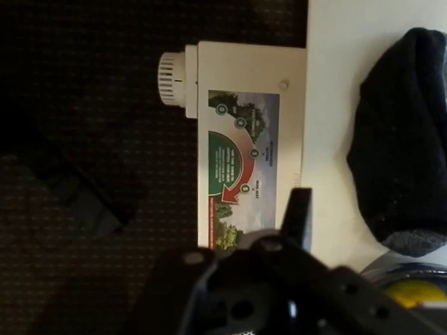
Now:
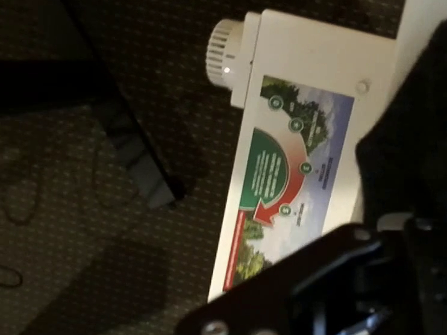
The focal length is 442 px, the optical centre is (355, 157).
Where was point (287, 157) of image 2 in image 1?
[238, 148]
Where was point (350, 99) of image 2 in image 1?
[276, 96]
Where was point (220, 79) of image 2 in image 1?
[172, 99]
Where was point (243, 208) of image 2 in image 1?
[211, 194]
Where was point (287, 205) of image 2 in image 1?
[246, 184]
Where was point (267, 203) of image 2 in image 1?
[230, 186]
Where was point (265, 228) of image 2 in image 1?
[233, 206]
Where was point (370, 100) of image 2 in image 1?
[291, 94]
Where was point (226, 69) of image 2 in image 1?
[176, 91]
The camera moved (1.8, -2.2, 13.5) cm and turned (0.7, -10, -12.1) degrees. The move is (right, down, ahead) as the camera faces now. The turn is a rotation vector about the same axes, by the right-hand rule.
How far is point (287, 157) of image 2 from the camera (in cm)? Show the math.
Same point in image 1: (238, 148)
Lens distortion: small
With the camera's turn undone = (238, 148) rotated by (-0.7, 10, 12.1) degrees = (321, 138)
Shift in x = 321 - 287 = 34 px
Pixels from centre = 321 - 355 = -34 px
Depth = (focal length · move right - pixels from centre · move ahead) / shift = (442 · 1.8 - (-34) · 13.5) / 34 = (795.6 - (-459)) / 34 = 1254.6 / 34 = 36.9 cm
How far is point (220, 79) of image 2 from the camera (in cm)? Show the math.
Same point in image 1: (172, 99)
Lens distortion: small
With the camera's turn undone = (172, 99) rotated by (-0.7, 10, 12.1) degrees = (271, 80)
Shift in x = 271 - 220 = 51 px
Pixels from centre = 271 - 355 = -84 px
Depth = (focal length · move right - pixels from centre · move ahead) / shift = (442 · 1.8 - (-84) · 13.5) / 51 = (795.6 - (-1134)) / 51 = 1929.6 / 51 = 37.8 cm
